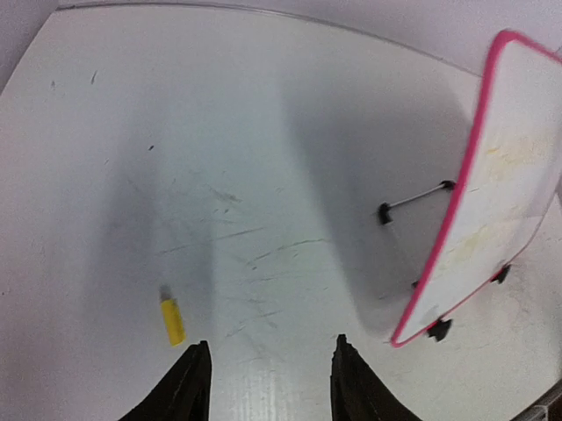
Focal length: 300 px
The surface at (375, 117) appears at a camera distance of 405 millimeters.
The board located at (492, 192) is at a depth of 173 millimeters.
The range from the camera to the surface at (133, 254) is 262 millimeters.
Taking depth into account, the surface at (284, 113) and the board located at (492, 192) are 263 millimeters apart.
